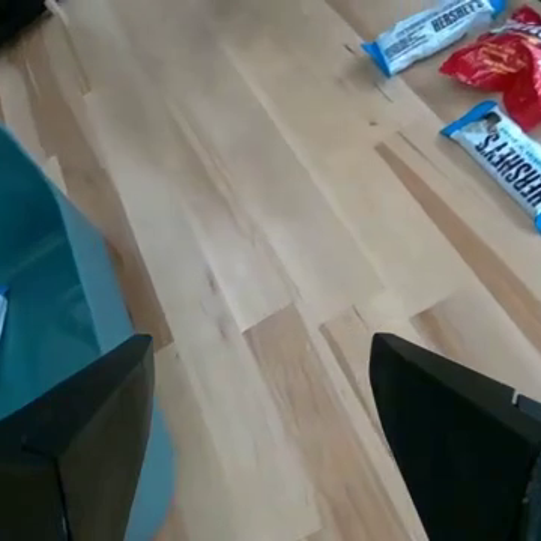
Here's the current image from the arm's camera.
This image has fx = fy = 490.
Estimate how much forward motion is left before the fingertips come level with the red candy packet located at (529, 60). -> 210 mm.
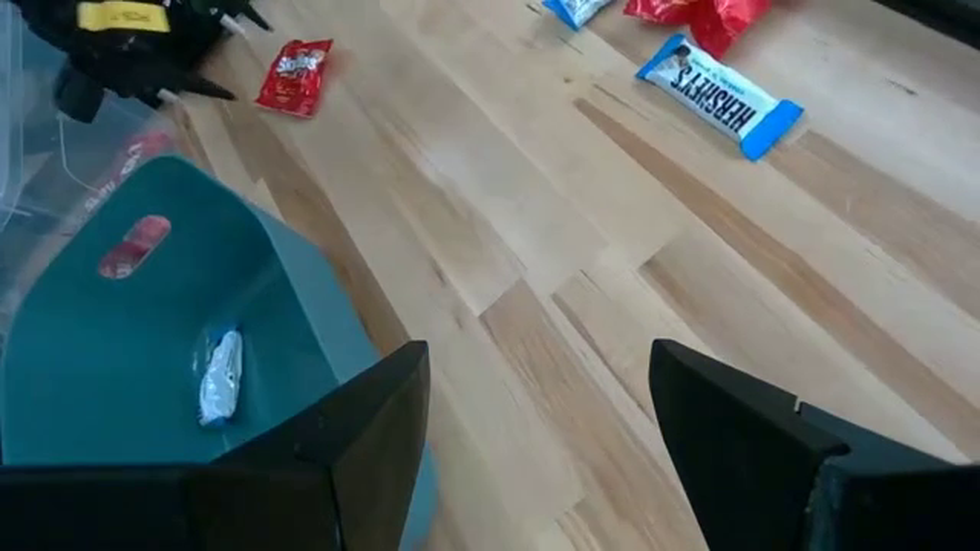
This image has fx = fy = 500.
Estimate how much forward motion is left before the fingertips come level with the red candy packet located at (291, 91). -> 387 mm.
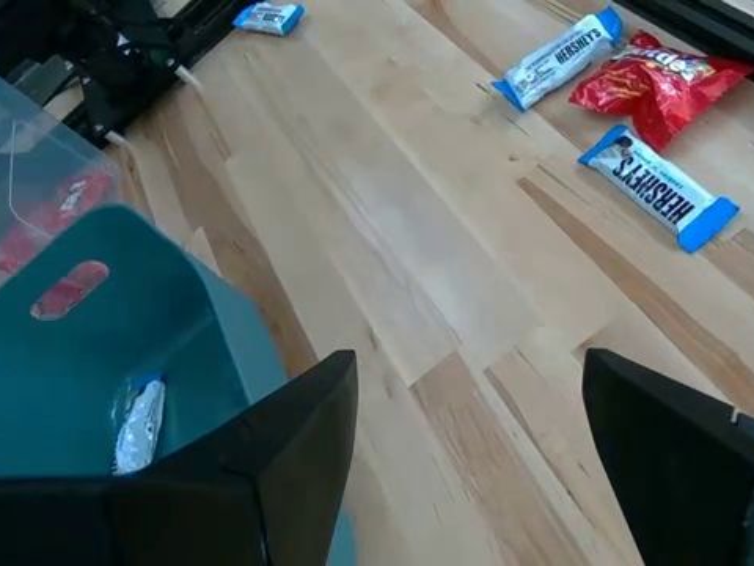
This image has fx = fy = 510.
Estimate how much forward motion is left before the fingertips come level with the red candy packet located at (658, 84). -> 224 mm.
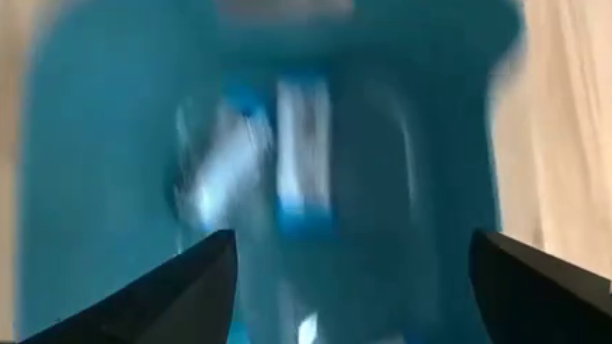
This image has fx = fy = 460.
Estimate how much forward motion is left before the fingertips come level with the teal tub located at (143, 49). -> 121 mm.
